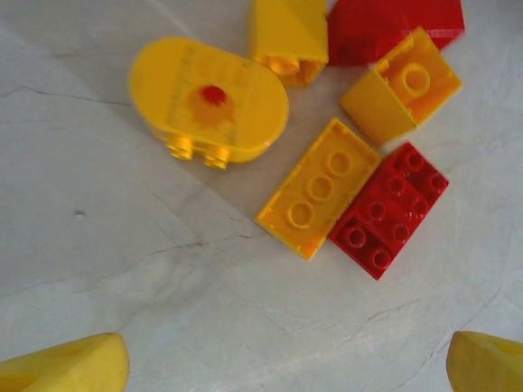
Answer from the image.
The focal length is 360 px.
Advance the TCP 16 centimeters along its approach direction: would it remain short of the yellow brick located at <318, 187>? Nope
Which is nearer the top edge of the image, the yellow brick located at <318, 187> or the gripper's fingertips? The yellow brick located at <318, 187> is nearer the top of the image than the gripper's fingertips.
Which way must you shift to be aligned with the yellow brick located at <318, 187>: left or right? Right.
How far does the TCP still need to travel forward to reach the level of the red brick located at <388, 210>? 8.6 centimeters more.
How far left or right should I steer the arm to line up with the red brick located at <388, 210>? It's 5.0 centimeters right.
